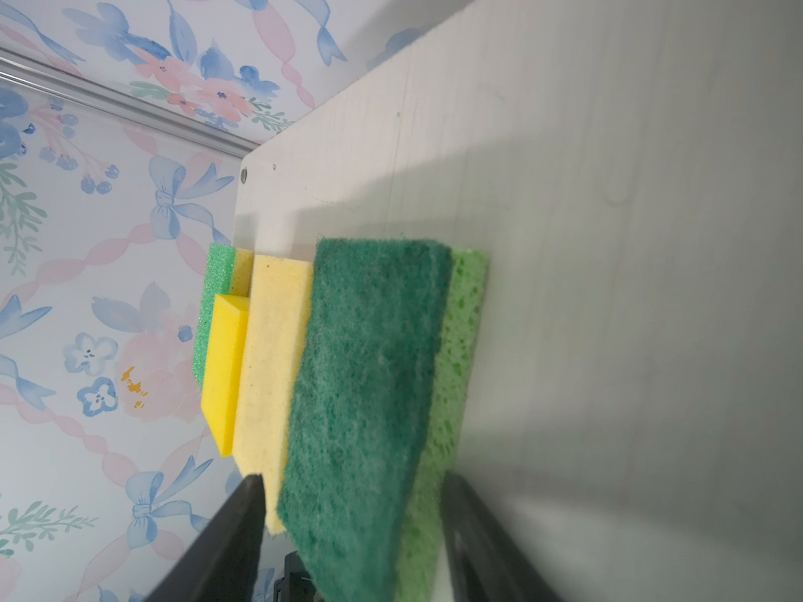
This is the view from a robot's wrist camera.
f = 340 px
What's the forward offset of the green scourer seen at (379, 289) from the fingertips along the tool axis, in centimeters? around 3.4cm
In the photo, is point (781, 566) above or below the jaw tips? below
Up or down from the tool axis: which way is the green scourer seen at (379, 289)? up
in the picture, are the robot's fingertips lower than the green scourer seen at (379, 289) yes
